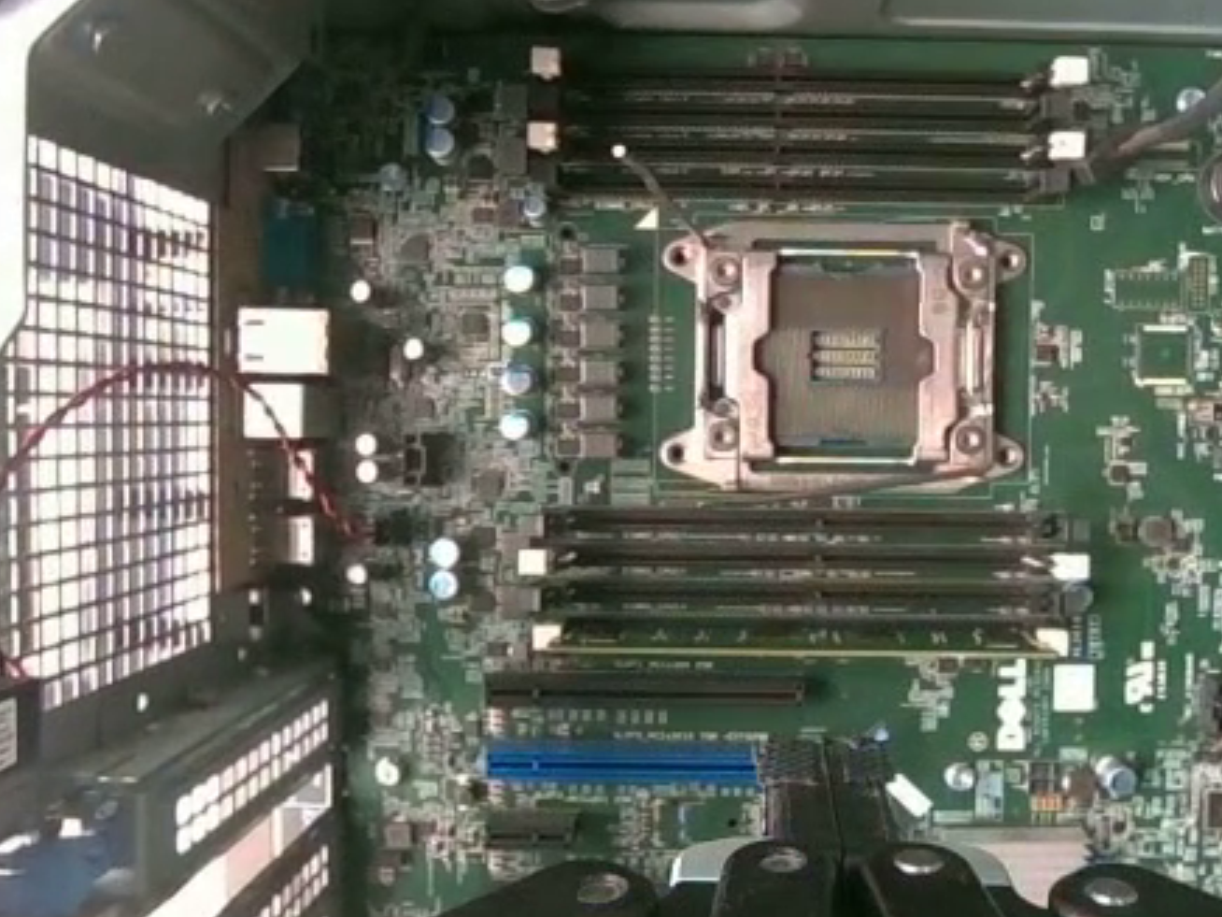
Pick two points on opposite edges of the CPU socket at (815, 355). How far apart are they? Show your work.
Physical size ~ 8.3 cm
Endpoints: (697, 354), (992, 358)
Apparent size = sqrt((992 - 697)**2 + (358 - 354)**2) = 295 px
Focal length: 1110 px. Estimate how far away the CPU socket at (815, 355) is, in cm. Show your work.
Depth = focal length * physical size / apparent size = 1110 * 8.3 / 295 = 31.2 cm
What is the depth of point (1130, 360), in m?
0.319
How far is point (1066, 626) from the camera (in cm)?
31.6
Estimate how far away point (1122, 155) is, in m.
0.292
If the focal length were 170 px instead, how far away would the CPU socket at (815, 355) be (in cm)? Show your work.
Depth = focal length * physical size / apparent size = 170 * 8.3 / 295 = 4.8 cm
